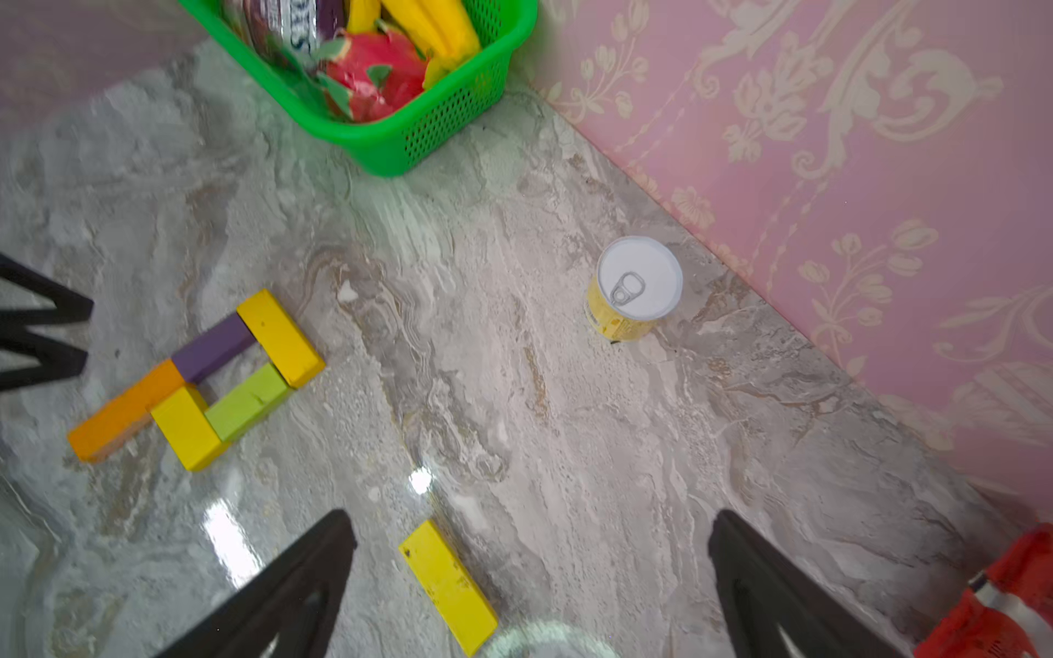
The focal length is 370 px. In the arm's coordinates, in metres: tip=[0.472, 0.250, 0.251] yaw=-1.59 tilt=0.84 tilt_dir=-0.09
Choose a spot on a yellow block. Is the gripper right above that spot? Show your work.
Yellow block: at (451, 588)
Spot straight below the gripper: (505, 494)
Offset right in the image ≈ -0.040 m
Offset up in the image ≈ -0.061 m
Image right, in the arm's axes = (cos(yaw), sin(yaw)) = (cos(-1.59), sin(-1.59)) = (-0.019, -1.000)
Image up, in the arm's axes = (-sin(yaw), cos(yaw)) = (1.000, -0.019)
Move = offset right · image right + offset up · image up = -0.040 · (-0.019, -1.000) + (-0.061) · (1.000, -0.019) = (-0.060, 0.041) m
Goal = tip + move = (0.472, 0.250) + (-0.060, 0.041) = (0.412, 0.291) m
Length of the move = √((-0.060)² + 0.041²) = 0.073 m
Lined up (within 0.02 m)? 0.073 ≥ 0.02, so no
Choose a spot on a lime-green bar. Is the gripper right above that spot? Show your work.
Lime-green bar: at (243, 407)
Spot straight below the gripper: (505, 494)
Offset right in the image ≈ -0.223 m
Offset up in the image ≈ 0.061 m
Image right, in the arm's axes = (cos(yaw), sin(yaw)) = (cos(-1.59), sin(-1.59)) = (-0.019, -1.000)
Image up, in the arm's axes = (-sin(yaw), cos(yaw)) = (1.000, -0.019)
Move = offset right · image right + offset up · image up = -0.223 · (-0.019, -1.000) + 0.061 · (1.000, -0.019) = (0.065, 0.222) m
Goal = tip + move = (0.472, 0.250) + (0.065, 0.222) = (0.537, 0.472) m
Length of the move = √(0.065² + 0.222²) = 0.231 m
Lined up (within 0.02 m)? 0.231 ≥ 0.02, so no
